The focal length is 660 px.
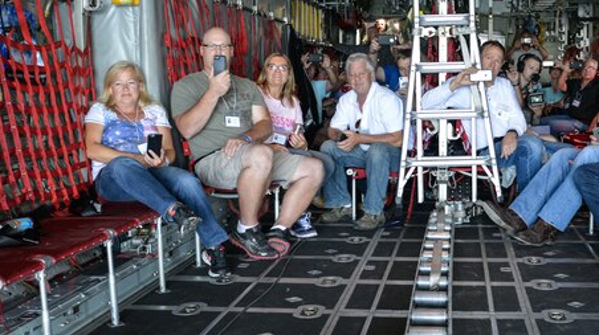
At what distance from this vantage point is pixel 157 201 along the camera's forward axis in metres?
3.81

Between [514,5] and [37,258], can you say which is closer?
[37,258]

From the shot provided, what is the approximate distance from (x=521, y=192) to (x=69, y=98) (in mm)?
3118

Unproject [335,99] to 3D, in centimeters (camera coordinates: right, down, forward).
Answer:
(48, -86, 844)

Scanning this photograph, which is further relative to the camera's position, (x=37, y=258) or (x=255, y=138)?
(x=255, y=138)

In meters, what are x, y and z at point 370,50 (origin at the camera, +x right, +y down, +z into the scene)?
(0.91, -1.49, 8.39)

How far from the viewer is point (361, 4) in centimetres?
1725

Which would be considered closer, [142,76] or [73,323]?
[73,323]

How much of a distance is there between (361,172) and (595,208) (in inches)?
77.3

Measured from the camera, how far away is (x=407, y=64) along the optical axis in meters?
7.26

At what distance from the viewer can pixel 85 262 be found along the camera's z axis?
4191 mm

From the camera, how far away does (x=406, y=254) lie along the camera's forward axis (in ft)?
14.2

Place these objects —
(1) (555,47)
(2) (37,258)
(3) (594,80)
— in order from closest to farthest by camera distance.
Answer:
(2) (37,258) < (3) (594,80) < (1) (555,47)

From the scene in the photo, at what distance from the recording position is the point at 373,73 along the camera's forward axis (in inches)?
228

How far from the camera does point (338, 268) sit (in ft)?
13.5

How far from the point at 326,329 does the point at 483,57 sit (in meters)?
3.58

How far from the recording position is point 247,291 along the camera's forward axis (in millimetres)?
3748

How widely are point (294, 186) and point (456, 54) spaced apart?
83.5 inches

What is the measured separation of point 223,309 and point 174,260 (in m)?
0.95

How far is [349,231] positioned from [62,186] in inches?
81.5

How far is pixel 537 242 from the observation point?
14.5 feet

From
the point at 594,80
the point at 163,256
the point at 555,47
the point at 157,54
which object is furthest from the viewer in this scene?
the point at 555,47

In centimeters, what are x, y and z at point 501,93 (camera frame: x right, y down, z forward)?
(170, -63, 540)
